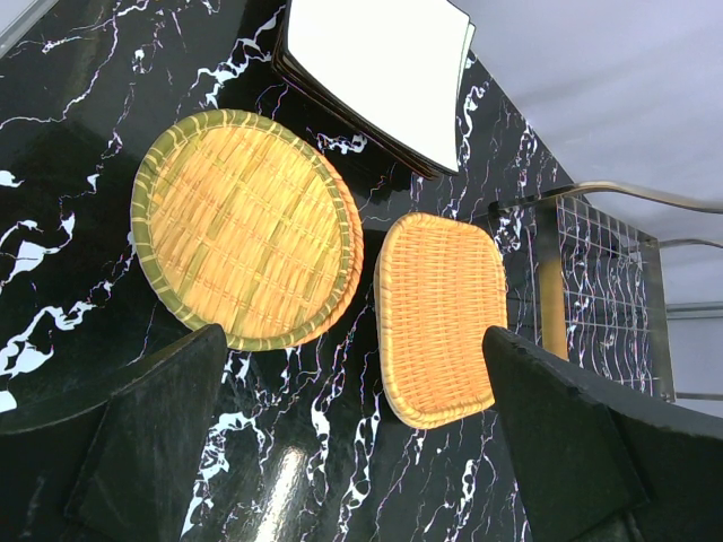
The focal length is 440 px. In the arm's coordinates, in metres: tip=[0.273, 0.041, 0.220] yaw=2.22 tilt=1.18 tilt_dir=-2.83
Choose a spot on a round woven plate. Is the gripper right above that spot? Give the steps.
Round woven plate: at (246, 226)
Where the gripper would land: (171, 345)
Gap right in the image: about 0.041 m
Gap up in the image: about 0.091 m
Image right, in the arm's axes = (cos(yaw), sin(yaw)) = (cos(2.22), sin(2.22)) = (-0.605, 0.797)
Image up, in the arm's axes = (-sin(yaw), cos(yaw)) = (-0.797, -0.605)
Move = gap right * image right + gap up * image up = 0.041 * (-0.605, 0.797) + 0.091 * (-0.797, -0.605) = (-0.097, -0.022) m
Goal = tip + move = (0.273, 0.041) + (-0.097, -0.022) = (0.176, 0.019) m
Length of the move = sqrt((-0.097)^2 + (-0.022)^2) = 0.099 m
Lined up (within 0.02 m)? 0.099 >= 0.02, so no
